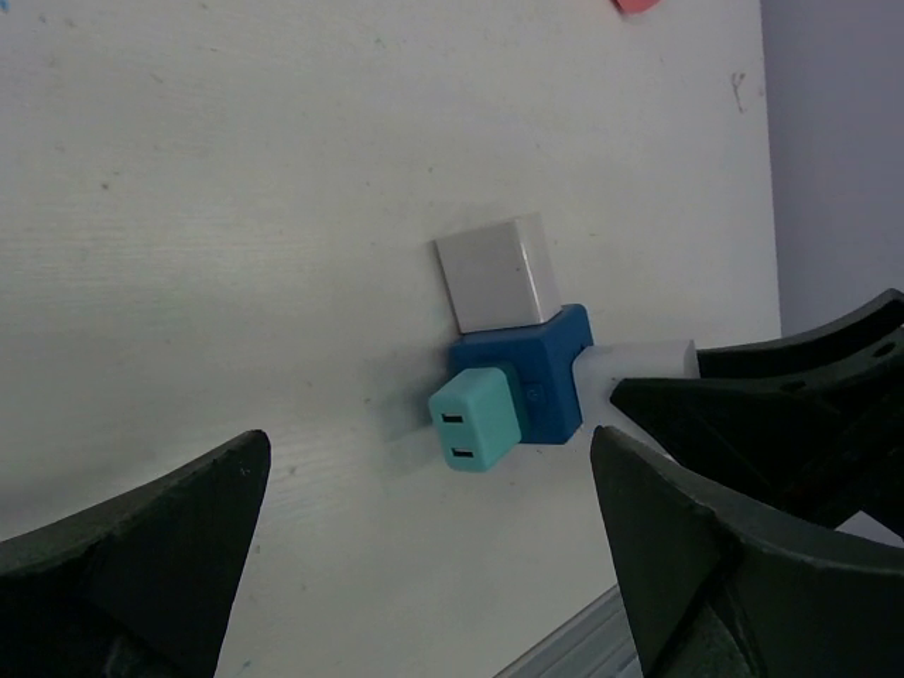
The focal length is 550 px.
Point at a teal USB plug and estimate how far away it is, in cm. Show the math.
Pixel: (472, 410)
Opposite edges: (463, 371), (488, 470)
Apparent span = √((488 − 463)² + (470 − 371)²) = 102 px
Actual span ≈ 4.8 cm
Distance = focal length × actual span ÷ apparent span = 550 × 4.8 ÷ 102 = 25.9 cm
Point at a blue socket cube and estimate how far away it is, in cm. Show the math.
Pixel: (538, 352)
Opposite edges: (515, 327), (548, 443)
Apparent span = √((548 − 515)² + (443 − 327)²) = 121 px
Actual span ≈ 6.1 cm
Distance = focal length × actual span ÷ apparent span = 550 × 6.1 ÷ 121 = 27.7 cm
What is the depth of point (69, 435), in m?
0.195
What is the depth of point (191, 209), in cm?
22.4
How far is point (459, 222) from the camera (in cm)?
32.4
